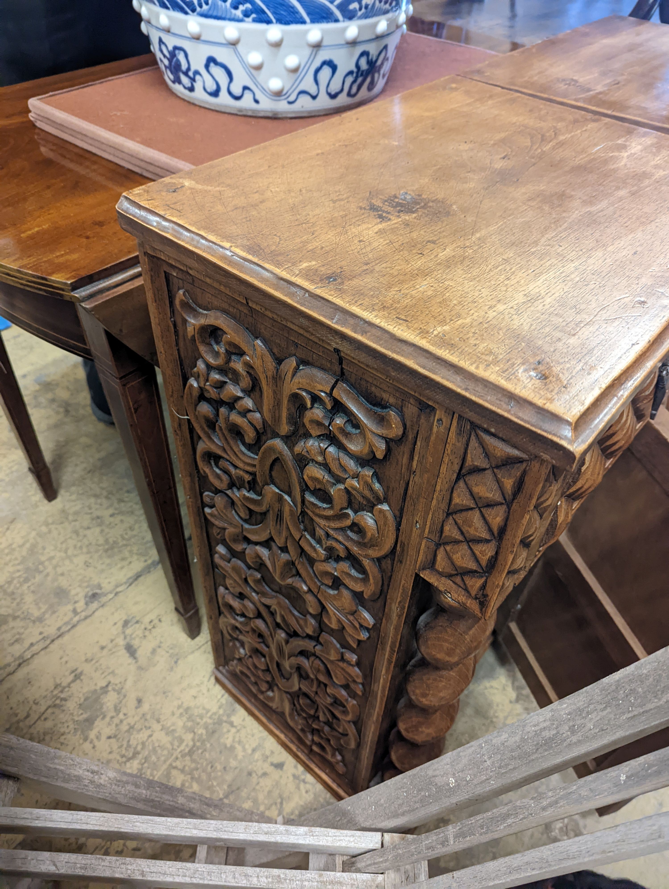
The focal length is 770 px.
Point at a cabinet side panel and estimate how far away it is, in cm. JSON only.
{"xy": [178, 429], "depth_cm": 107.7}
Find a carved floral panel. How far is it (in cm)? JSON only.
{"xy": [292, 524], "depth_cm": 97.7}
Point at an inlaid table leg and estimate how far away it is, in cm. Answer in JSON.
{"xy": [147, 456], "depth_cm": 123.4}
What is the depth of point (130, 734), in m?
1.44
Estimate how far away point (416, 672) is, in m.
1.01
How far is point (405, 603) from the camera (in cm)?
89.8
